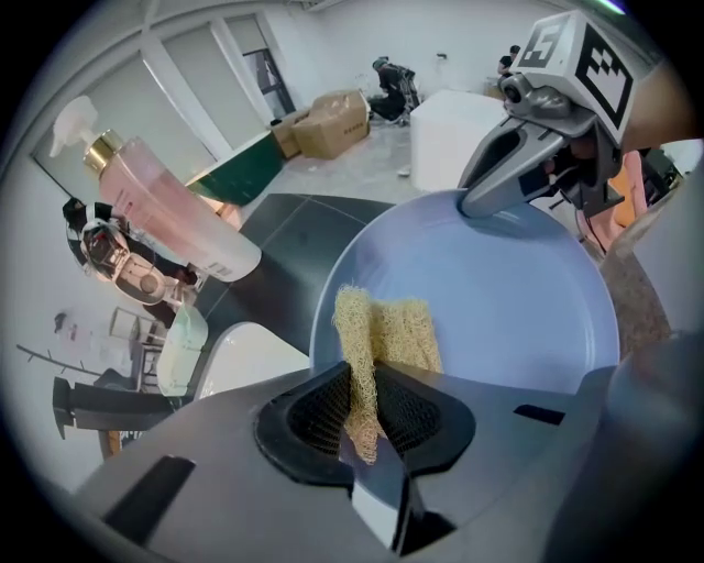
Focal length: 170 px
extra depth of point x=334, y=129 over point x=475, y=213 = 137.6 cm
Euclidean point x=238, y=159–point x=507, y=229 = 226.1 cm
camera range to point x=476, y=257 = 13.1 cm
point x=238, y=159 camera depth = 133.6 cm
